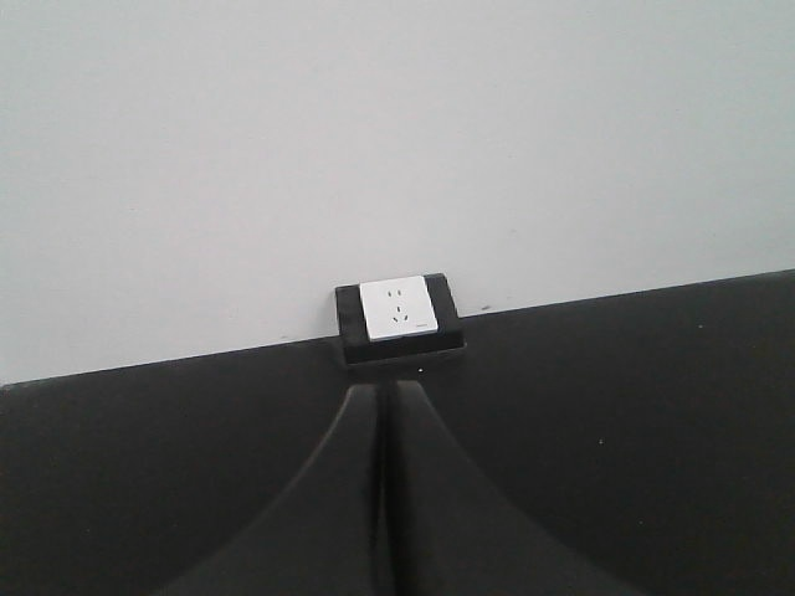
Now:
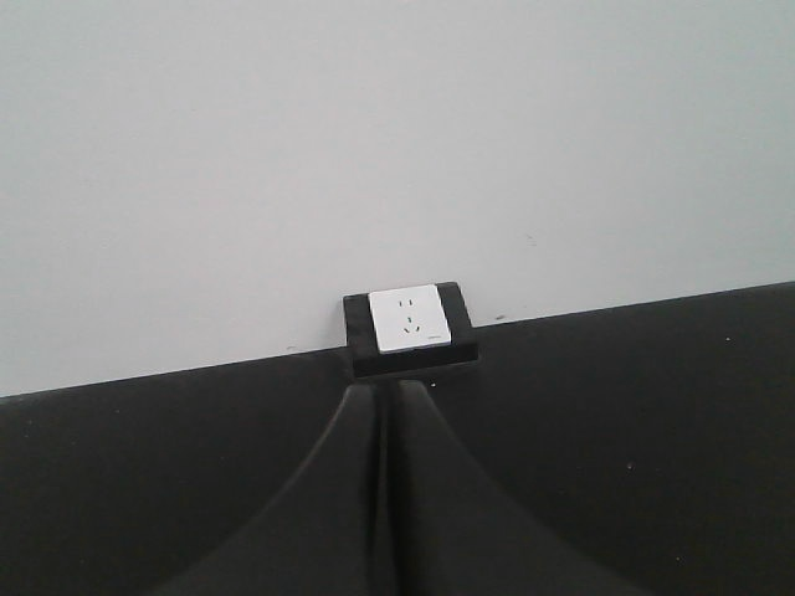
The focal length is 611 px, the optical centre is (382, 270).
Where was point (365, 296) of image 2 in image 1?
[356, 287]
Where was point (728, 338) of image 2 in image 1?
[701, 326]
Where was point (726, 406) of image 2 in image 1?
[694, 390]
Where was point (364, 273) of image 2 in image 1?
[353, 264]
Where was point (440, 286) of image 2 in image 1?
[427, 277]
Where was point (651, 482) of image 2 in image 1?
[621, 460]
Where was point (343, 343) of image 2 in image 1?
[335, 332]
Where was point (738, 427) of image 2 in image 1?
[705, 410]
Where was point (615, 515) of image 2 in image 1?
[587, 491]
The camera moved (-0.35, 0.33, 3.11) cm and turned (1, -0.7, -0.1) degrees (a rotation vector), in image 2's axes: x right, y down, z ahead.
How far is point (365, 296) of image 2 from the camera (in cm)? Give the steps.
Same point in image 1: (356, 287)
Lens distortion: small
Without the rotation = (356, 287) rotated by (-1, 0.7, 0.1) degrees = (363, 298)
Parallax in x = 363 − 365 = -2 px, too small to triangulate
Depth ≈ 75.5 cm
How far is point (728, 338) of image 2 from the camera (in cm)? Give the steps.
Same point in image 1: (701, 326)
Lens distortion: small
Without the rotation = (701, 326) rotated by (-1, 0.7, 0.1) degrees = (711, 338)
Parallax in x = 711 − 728 = -17 px
Pixels from centre = 711 − 382 = 329 px
Depth = (focal length × move right − pixels from centre × move ahead) / parallax = (611 × (-0.35) − 329 × 3.11) / (-17) = (-213.85 − 1023.19) / (-17) = -1237.04 / (-17) = 72.8 cm
